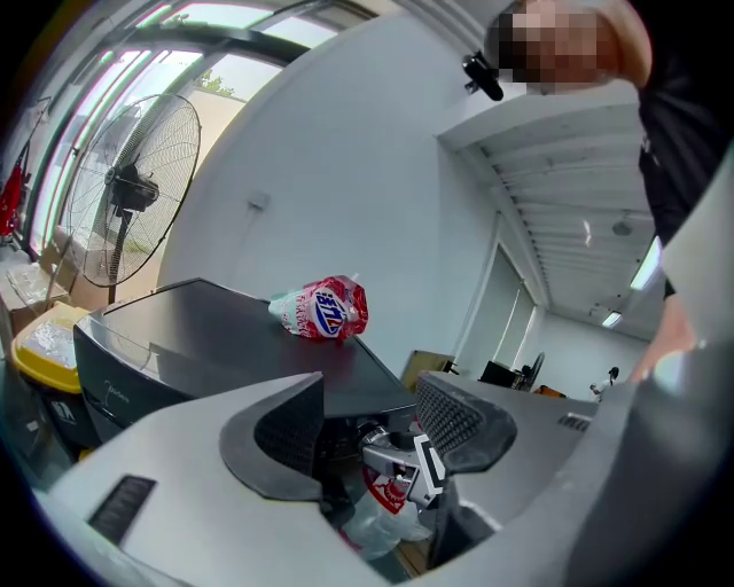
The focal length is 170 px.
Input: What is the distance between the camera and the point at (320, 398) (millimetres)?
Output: Approximately 87 mm.
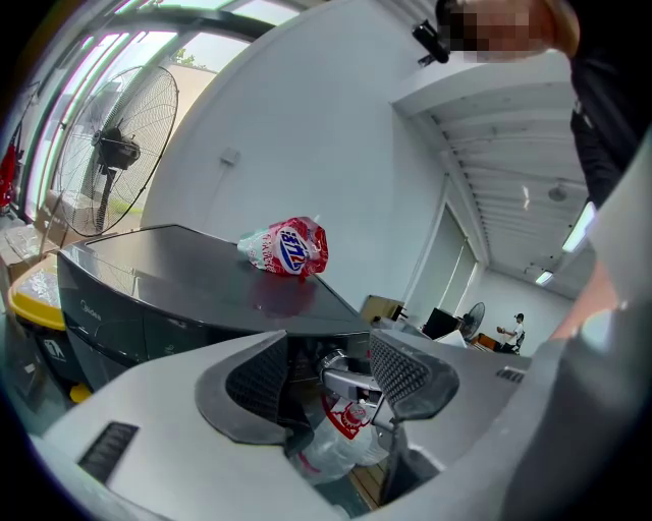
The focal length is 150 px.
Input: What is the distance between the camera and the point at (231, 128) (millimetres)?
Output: Approximately 612 mm.
